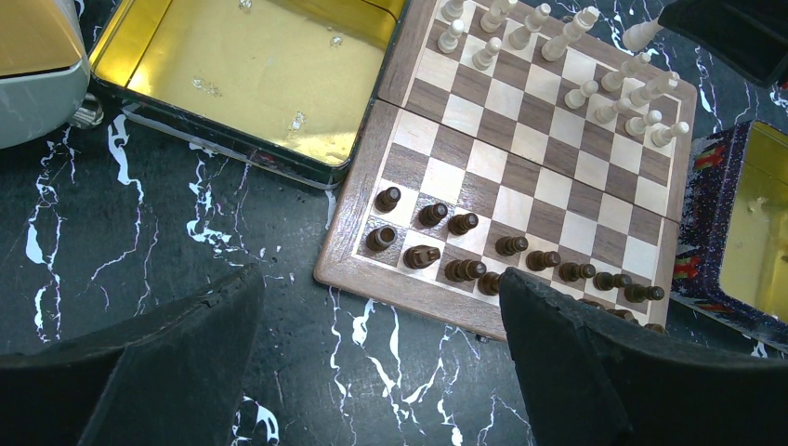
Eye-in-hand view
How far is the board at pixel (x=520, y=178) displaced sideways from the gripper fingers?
Probably 0.110 metres right.

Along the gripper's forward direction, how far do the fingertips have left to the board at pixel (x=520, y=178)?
I'd say 0.154 metres.

